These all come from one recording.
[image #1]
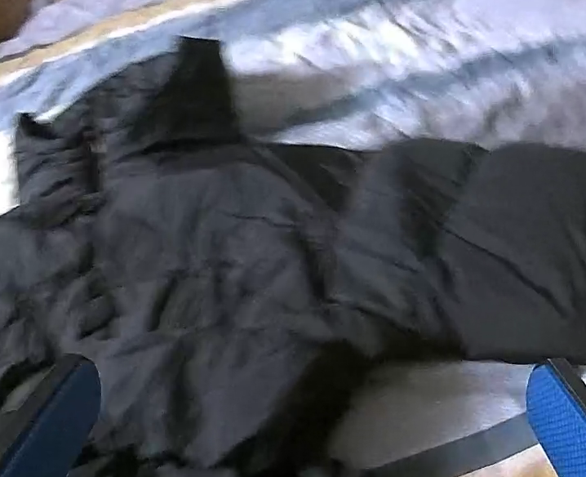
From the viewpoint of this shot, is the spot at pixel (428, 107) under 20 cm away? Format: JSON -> {"estimate": false}
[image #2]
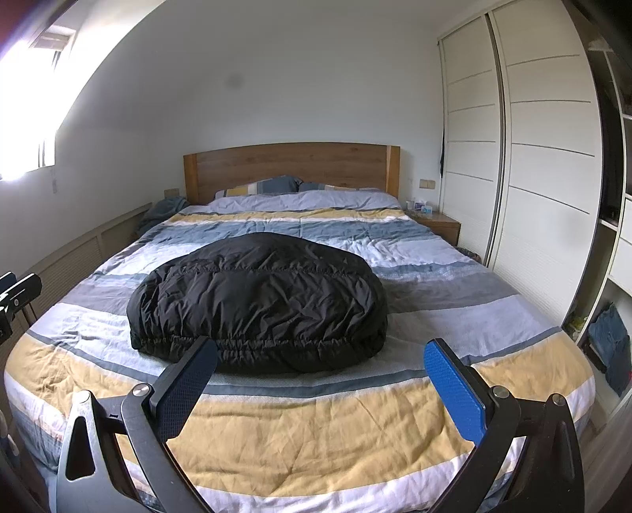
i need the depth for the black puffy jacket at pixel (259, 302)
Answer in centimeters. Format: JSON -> {"estimate_cm": 41.0}
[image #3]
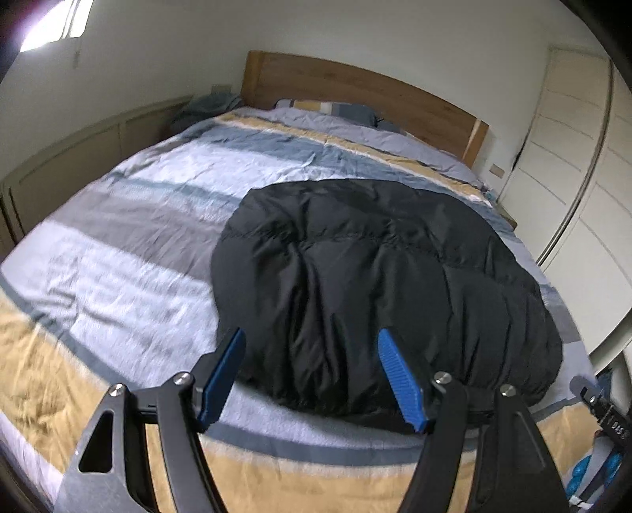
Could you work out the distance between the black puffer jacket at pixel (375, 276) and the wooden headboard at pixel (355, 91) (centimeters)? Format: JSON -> {"estimate_cm": 168.3}
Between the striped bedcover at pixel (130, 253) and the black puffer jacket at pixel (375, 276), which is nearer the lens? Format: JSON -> {"estimate": "black puffer jacket"}
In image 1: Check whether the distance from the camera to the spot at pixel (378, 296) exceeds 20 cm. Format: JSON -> {"estimate": true}
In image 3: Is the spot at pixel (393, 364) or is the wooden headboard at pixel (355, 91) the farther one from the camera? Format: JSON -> {"estimate": "wooden headboard at pixel (355, 91)"}
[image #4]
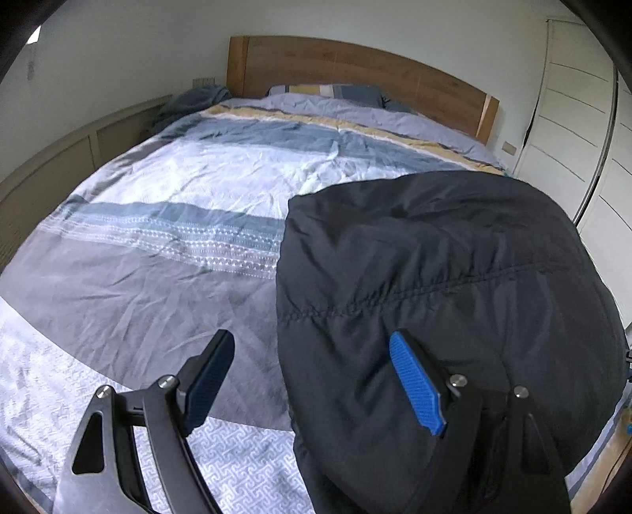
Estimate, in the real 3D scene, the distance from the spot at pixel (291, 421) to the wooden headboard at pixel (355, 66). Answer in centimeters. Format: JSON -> {"estimate_cm": 165.9}
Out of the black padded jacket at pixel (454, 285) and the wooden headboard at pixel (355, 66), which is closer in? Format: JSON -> {"estimate": "black padded jacket"}
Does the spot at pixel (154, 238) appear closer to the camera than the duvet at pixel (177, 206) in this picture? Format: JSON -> {"estimate": true}
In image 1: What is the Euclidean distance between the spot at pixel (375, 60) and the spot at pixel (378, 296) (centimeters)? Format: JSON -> {"estimate_cm": 44.9}
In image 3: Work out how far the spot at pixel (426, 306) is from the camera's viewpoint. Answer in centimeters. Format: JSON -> {"estimate_cm": 23.2}
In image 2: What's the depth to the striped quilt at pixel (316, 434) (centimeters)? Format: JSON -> {"estimate_cm": 30.6}
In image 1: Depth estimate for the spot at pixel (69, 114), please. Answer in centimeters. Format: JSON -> {"estimate_cm": 62.2}
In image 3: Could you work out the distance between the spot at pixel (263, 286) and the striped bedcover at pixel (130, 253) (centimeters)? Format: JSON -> {"estimate_cm": 29.1}
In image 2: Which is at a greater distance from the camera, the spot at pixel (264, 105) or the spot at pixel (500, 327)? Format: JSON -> {"estimate": "spot at pixel (264, 105)"}
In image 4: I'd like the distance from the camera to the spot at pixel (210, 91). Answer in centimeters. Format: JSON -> {"estimate_cm": 104.6}
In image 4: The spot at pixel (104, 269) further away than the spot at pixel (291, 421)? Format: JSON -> {"estimate": true}
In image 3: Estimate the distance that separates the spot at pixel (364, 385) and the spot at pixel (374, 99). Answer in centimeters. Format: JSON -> {"estimate_cm": 179.5}
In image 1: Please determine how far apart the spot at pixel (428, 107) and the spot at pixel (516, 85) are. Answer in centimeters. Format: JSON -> {"estimate_cm": 11.4}
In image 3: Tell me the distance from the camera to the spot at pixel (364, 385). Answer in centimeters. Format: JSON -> {"estimate_cm": 19.5}
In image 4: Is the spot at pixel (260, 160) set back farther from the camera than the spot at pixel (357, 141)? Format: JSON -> {"estimate": false}
